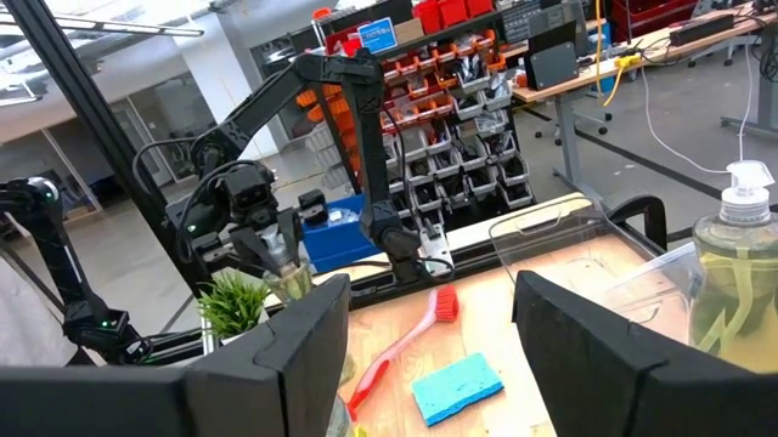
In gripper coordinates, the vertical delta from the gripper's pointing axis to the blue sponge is 30.4 centimetres down.
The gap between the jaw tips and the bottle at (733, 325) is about 33.6 centimetres.
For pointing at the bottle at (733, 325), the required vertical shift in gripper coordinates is down.
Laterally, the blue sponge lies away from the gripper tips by 8.3 centimetres to the right.
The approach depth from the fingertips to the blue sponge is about 29.0 centimetres.
